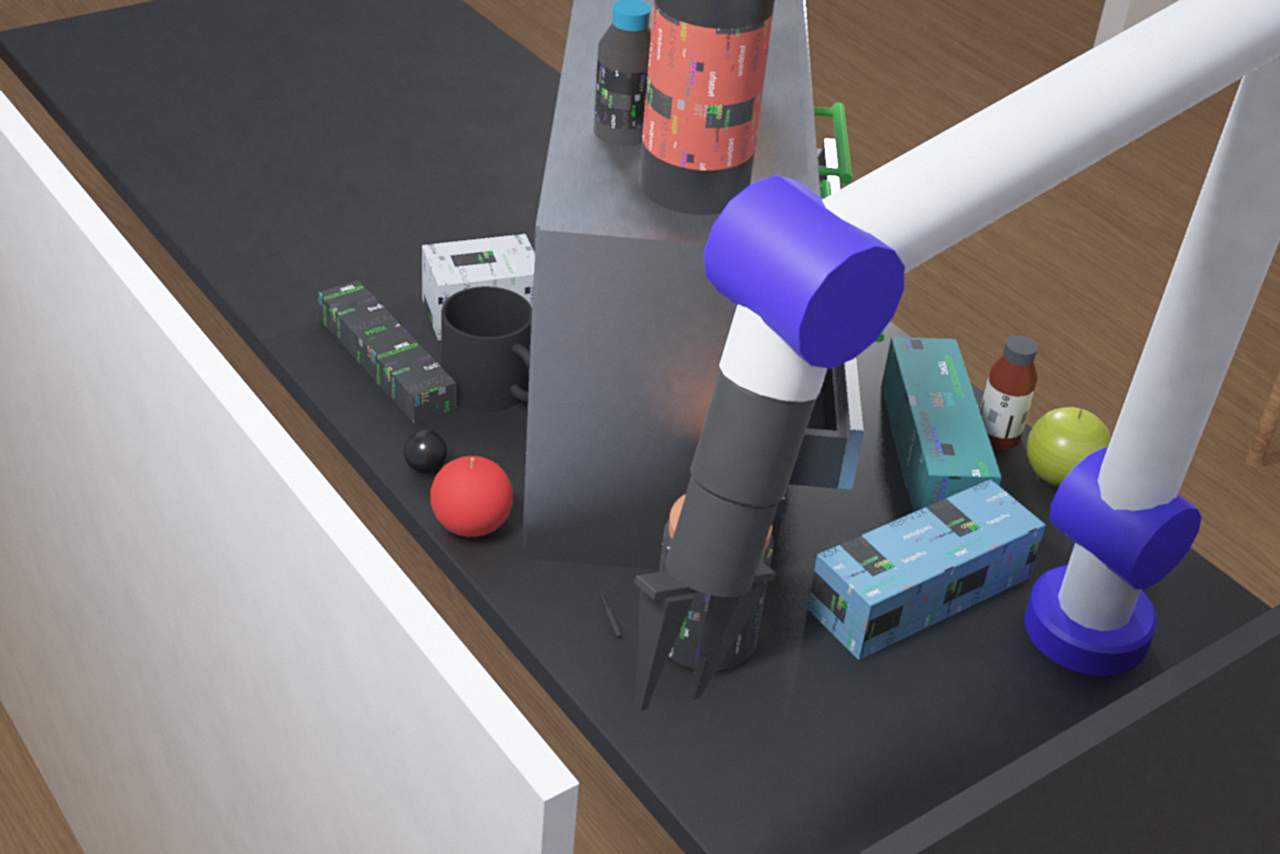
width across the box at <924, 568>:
0.3 ft
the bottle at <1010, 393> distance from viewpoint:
5.3 ft
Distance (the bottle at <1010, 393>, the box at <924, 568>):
0.9 ft
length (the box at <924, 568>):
0.7 ft
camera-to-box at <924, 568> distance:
4.6 ft
